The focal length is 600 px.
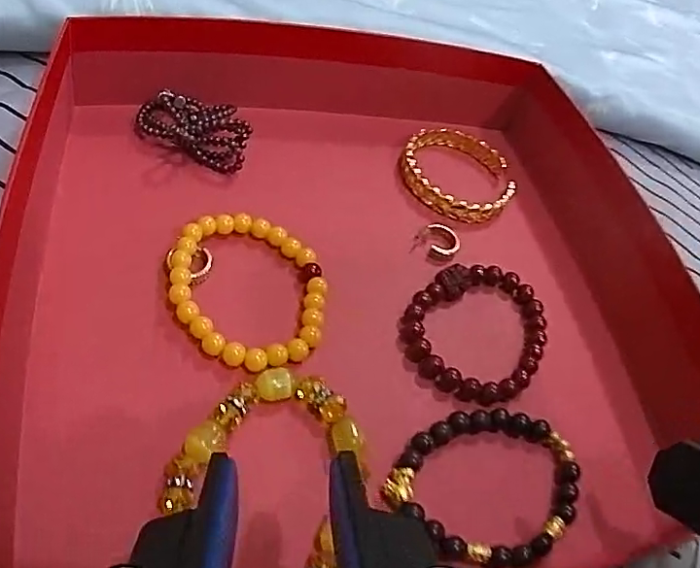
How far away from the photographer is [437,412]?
0.201 meters

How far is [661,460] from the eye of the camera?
0.425ft

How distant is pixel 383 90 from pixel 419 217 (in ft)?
0.244

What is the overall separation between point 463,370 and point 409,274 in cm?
4.6

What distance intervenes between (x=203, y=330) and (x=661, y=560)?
18.6 cm

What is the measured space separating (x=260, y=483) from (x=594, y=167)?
0.665 ft

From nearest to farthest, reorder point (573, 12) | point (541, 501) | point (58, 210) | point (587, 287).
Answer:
1. point (541, 501)
2. point (58, 210)
3. point (587, 287)
4. point (573, 12)

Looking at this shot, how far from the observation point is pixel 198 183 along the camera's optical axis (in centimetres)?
24.2

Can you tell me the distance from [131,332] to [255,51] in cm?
14.5

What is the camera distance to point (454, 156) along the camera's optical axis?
0.976 feet

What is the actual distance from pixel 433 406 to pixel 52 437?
0.410 feet

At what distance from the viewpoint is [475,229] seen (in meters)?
0.266

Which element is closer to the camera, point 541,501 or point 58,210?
point 541,501

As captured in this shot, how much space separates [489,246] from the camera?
0.858 ft

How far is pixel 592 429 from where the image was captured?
21.1cm

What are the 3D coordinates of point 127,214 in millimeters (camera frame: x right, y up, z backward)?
(-86, 28, -222)

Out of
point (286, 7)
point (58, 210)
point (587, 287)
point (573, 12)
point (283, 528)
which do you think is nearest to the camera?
point (283, 528)

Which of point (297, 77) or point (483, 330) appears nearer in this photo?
point (483, 330)

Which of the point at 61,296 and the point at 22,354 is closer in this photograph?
the point at 22,354

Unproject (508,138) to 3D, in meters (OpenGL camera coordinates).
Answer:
(0.090, 0.081, -0.320)

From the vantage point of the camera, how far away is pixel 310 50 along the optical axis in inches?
10.47

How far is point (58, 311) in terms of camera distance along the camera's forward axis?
0.187m

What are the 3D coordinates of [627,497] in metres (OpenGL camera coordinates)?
(0.105, -0.077, -0.196)
